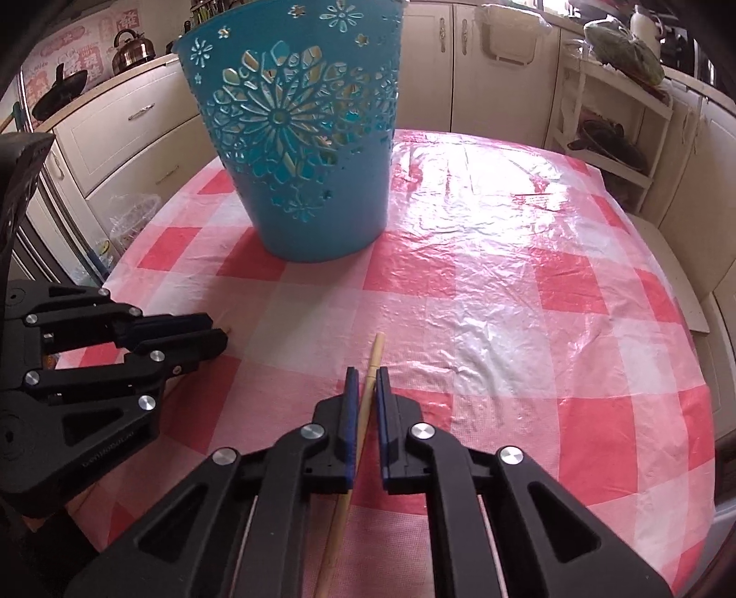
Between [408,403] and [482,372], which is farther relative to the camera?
[482,372]

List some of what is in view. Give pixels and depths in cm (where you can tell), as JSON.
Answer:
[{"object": "red-and-white checked tablecloth", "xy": [528, 322], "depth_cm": 14.3}, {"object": "white shelf rack", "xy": [612, 137]}, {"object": "kettle", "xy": [134, 44]}, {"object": "teal cut-out plastic basket", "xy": [303, 161], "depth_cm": 12.3}]

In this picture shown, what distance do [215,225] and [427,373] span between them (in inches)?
8.60

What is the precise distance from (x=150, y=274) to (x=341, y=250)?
0.570 ft

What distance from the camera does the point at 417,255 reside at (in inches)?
7.10

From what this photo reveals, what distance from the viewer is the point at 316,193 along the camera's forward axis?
0.461 feet

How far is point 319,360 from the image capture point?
0.461 ft

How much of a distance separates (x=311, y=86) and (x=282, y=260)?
0.12m

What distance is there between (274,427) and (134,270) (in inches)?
8.44

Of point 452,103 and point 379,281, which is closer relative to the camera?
point 379,281

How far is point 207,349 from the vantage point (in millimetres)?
133

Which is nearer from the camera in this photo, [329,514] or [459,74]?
[329,514]

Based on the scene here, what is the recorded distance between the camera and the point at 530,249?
178 mm

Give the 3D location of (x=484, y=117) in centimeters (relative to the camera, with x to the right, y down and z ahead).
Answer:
(42.2, -68.9, 79.2)

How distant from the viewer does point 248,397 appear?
0.13 m

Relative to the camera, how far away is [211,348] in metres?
0.14

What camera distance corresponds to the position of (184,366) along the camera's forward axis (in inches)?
4.44

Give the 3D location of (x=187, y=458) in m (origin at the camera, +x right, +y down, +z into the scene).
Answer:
(-0.091, 0.076, 0.107)
